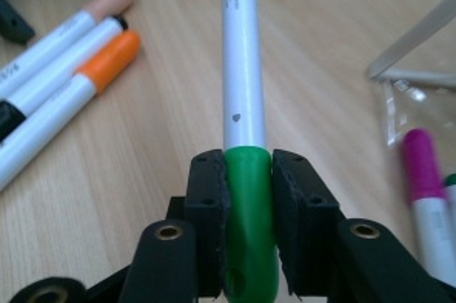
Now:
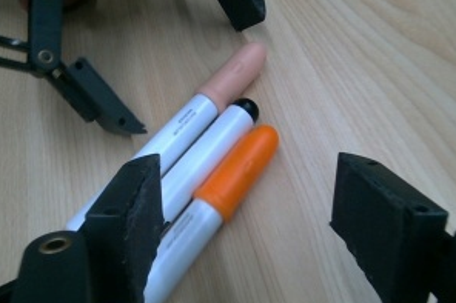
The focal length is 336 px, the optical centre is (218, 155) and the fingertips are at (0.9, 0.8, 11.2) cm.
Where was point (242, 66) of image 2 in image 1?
out of view
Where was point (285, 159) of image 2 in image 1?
[149, 57]
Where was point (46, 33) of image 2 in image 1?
out of view
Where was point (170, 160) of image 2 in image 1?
[56, 51]
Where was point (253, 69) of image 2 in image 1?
out of view
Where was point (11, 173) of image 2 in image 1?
out of view
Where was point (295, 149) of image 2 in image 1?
[156, 52]
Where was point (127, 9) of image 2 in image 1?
out of view
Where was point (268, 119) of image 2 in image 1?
[139, 34]
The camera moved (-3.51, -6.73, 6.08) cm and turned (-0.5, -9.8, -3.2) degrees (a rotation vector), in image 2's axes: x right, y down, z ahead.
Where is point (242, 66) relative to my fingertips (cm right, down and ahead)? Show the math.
Same point in image 1: out of view, so can't triangulate
Estimated depth: about 16.3 cm
Right of the camera = (x - centre x) * depth / focal length = (242 - 218) * 16.3 / 336 = 1.2 cm
Down from the camera = (y - centre y) * depth / focal length = (66 - 155) * 16.3 / 336 = -4.3 cm
Offset = (right, down, depth) - fingertips = (1.2, -4.3, 16.3) - (0.9, 0.8, 11.2) = (0.3, -5.1, 5.1) cm
Is that point where the fingertips would close? no
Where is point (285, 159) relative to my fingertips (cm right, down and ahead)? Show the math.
Same point in image 1: (149, 57)
Lens distortion: small
Without the rotation = (149, 57) rotated by (0.5, 9.8, 3.2) degrees = (213, 54)
Shift in y = 54 - 159 = -105 px
Pixels from centre = 54 - 155 = -101 px
Depth = (focal length * move down - pixels from centre * move ahead) / shift = (336 * (-6.73) - (-101) * 6.08) / (-105) = (-2261.28 - (-614.08)) / (-105) = -1647.2 / (-105) = 15.7 cm
Right of the camera = (x - centre x) * depth / focal length = (285 - 218) * 15.7 / 336 = 3.1 cm
Down from the camera = (y - centre y) * depth / focal length = (159 - 155) * 15.7 / 336 = 0.2 cm
Offset = (right, down, depth) - fingertips = (3.1, 0.2, 15.7) - (0.9, 0.8, 11.2) = (2.2, -0.6, 4.5) cm
Is that point where the fingertips would close? no
